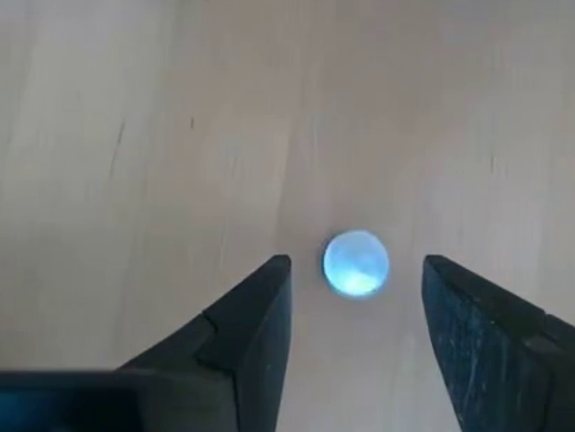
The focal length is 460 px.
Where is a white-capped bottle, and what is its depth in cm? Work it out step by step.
Pixel: (354, 262)
Edge pixels: (355, 229), (355, 298)
Span in pixels = 298 - 229 = 69 px
Physical span ≈ 2.2 cm
Distance from the camera = focal length · physical span / span in pixels = 460 · 2.2 / 69 = 14.7 cm
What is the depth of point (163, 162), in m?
0.15
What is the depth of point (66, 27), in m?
0.15
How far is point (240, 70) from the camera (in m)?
0.15
